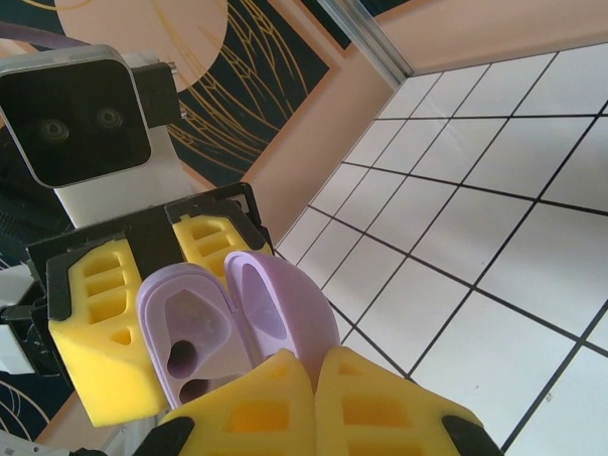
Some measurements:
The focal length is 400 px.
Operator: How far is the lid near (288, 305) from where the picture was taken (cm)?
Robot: 8.6 centimeters
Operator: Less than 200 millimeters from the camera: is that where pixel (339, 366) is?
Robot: yes
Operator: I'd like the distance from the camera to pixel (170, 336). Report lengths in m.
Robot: 0.096 meters
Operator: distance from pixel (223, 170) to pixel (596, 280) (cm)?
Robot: 58.6 centimeters
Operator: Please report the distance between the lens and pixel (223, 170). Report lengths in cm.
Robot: 72.5 centimeters
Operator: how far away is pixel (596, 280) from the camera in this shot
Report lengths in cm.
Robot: 28.2 centimeters
